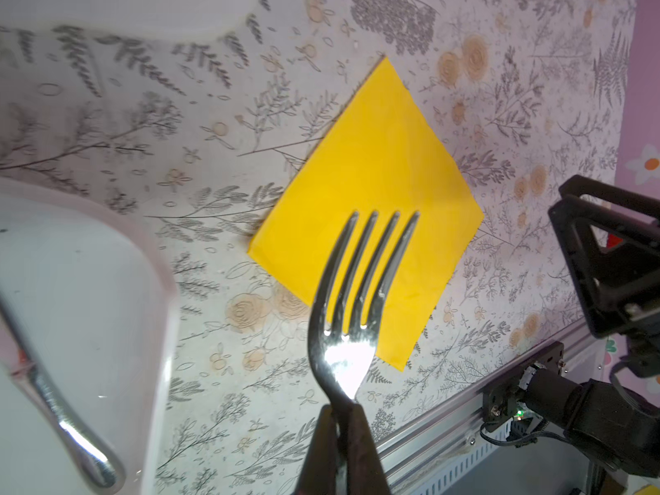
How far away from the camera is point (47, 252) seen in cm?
16.3

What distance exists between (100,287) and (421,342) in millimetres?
289

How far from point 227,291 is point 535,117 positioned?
16.07 inches

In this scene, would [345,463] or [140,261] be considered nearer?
[345,463]

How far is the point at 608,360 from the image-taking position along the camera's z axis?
561mm

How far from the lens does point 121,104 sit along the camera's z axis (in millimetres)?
170

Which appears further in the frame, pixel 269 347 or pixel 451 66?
pixel 451 66

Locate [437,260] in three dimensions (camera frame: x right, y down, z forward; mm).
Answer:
(118, 14, 297)

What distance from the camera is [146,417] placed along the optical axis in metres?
0.195

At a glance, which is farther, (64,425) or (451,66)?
(451,66)

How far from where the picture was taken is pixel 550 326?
1.434ft

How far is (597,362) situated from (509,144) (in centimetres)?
52.5

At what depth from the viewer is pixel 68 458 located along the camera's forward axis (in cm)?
17.8

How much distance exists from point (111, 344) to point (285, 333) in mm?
115

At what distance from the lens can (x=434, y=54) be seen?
26.4 cm

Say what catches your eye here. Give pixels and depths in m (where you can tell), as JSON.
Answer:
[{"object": "fork", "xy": [357, 300]}, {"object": "bare napkin", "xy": [369, 192], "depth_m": 0.249}]

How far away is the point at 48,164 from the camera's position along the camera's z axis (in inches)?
6.30

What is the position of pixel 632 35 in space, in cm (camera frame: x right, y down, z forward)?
(47.4, -30.9, 42.5)
